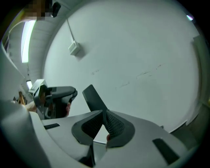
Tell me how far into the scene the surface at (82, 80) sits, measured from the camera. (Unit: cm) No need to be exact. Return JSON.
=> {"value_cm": 38}
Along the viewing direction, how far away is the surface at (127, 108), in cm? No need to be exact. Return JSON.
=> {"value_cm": 30}
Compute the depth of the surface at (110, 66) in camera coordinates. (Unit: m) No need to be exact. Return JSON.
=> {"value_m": 0.29}
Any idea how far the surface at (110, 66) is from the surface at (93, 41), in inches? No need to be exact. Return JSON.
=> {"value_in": 9}
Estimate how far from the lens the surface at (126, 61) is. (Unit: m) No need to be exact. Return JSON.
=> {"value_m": 0.25}
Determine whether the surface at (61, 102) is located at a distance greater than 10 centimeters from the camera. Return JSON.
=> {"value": true}
